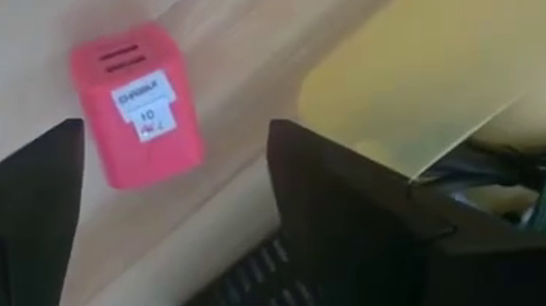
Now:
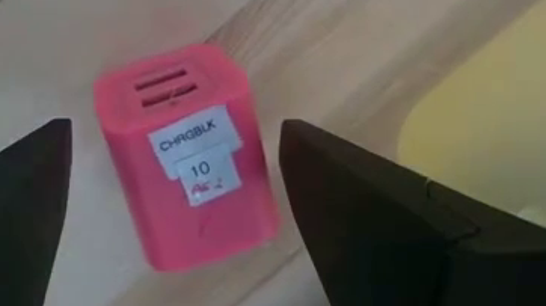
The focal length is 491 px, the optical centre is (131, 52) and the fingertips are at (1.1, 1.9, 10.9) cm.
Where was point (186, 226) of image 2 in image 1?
[137, 156]
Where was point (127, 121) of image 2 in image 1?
[94, 82]
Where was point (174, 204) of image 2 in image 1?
[128, 141]
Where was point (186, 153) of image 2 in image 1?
[137, 104]
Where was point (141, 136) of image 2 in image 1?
[105, 93]
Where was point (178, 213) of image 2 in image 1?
[132, 147]
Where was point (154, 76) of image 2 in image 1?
[114, 49]
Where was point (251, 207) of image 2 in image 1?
[184, 142]
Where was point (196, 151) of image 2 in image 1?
[145, 103]
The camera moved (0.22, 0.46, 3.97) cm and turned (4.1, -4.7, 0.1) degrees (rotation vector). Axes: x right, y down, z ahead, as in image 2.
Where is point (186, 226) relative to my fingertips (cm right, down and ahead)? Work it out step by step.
Match in image 1: (137, 156)
Lens distortion: small
Without the rotation = (137, 156) rotated by (-4.1, 4.7, -0.1) degrees = (178, 194)
Shift in y = 194 - 226 = -32 px
Pixels from centre = 194 - 52 = 142 px
Depth = (focal length * move down - pixels from centre * move ahead) / shift = (491 * 0.46 - 142 * 3.97) / (-32) = (225.86 - 563.74) / (-32) = -337.88 / (-32) = 10.6 cm
Right of the camera = (x - centre x) * depth / focal length = (186 - 131) * 10.6 / 491 = 1.2 cm
Down from the camera = (y - centre y) * depth / focal length = (226 - 52) * 10.6 / 491 = 3.8 cm
Offset = (right, down, depth) - fingertips = (1.2, 3.8, 10.6) - (1.1, 1.9, 10.9) = (0.1, 1.9, -0.3) cm
Between the fingers? maybe
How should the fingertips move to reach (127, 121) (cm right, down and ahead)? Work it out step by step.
Match in image 1: (94, 82)
Lens distortion: small
Without the rotation = (94, 82) rotated by (-4.1, 4.7, -0.1) degrees = (134, 117)
Shift in x = 134 - 127 = 7 px, too small to triangulate
Depth by eye: about 10.0 cm
Right of the camera = (x - centre x) * depth / focal length = (127 - 131) * 10.0 / 491 = -0.1 cm
Down from the camera = (y - centre y) * depth / focal length = (121 - 52) * 10.0 / 491 = 1.4 cm
Offset = (right, down, depth) - fingertips = (-0.1, 1.4, 10.0) - (1.1, 1.9, 10.9) = (-1.2, -0.5, -0.9) cm
Between the fingers? yes
